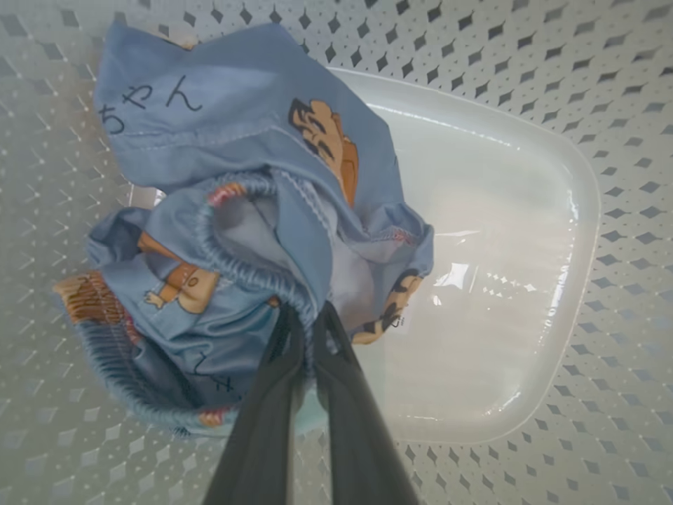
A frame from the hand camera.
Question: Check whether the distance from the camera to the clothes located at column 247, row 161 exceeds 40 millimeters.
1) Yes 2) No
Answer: 1

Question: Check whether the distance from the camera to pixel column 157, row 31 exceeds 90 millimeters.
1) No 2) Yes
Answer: 2

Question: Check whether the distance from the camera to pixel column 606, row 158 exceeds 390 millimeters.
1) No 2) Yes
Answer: 1

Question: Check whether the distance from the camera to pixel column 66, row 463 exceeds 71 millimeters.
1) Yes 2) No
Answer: 1

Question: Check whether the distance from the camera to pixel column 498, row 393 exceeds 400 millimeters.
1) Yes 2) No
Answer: 2

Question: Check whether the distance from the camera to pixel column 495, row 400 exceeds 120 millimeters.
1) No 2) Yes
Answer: 2

